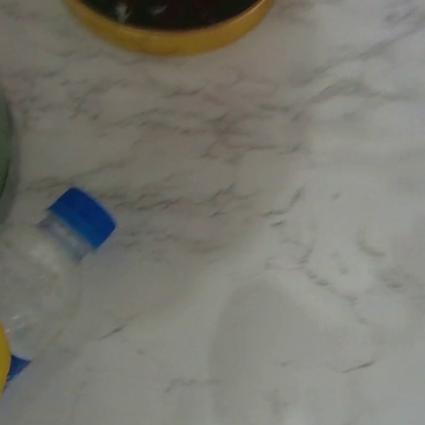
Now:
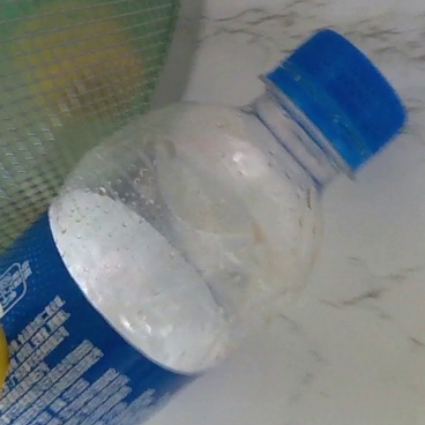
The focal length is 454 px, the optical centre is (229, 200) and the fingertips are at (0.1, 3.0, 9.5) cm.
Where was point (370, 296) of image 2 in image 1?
[116, 331]
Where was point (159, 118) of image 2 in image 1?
out of view
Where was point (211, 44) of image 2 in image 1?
[24, 195]
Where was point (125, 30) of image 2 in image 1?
out of view
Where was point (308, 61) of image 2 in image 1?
[68, 201]
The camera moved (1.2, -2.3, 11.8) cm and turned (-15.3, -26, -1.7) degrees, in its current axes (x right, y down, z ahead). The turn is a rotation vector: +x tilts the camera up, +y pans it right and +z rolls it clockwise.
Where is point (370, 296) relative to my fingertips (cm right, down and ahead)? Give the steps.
In image 1: (116, 331)
Lens distortion: small
With the camera's turn undone = (116, 331) rotated by (15.3, 26, 1.7) degrees = (325, 204)
Disparity in y = 204 - 296 = -92 px
Pixels from centre = 204 - 200 = 4 px
Depth = (focal length × move down - pixels from centre × move ahead) / disparity = (454 × (-2.3) - 4 × 11.8) / (-92) = (-1044.2 - 47.2) / (-92) = -1091.4 / (-92) = 11.9 cm
Right of the camera = (x - centre x) × depth / focal length = (370 - 229) × 11.9 / 454 = 3.7 cm
Down from the camera = (y - centre y) × depth / focal length = (296 - 200) × 11.9 / 454 = 2.5 cm
From the fingertips = (right, down, depth) - fingertips = (3.7, 2.5, 11.9) - (0.1, 3.0, 9.5) = (3.6, -0.5, 2.4) cm
Between the fingers? no
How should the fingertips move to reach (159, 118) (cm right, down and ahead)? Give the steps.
In image 1: out of view, so can't triangulate
Depth by eye ≈ 10.5 cm
Right of the camera = (x - centre x) × depth / focal length = (159 - 229) × 10.5 / 454 = -1.6 cm
Down from the camera = (y - centre y) × depth / focal length = (118 - 200) × 10.5 / 454 = -1.9 cm
From the fingertips = (right, down, depth) - fingertips = (-1.6, -1.9, 10.5) - (0.1, 3.0, 9.5) = (-1.7, -4.9, 1.0) cm
Between the fingers? no
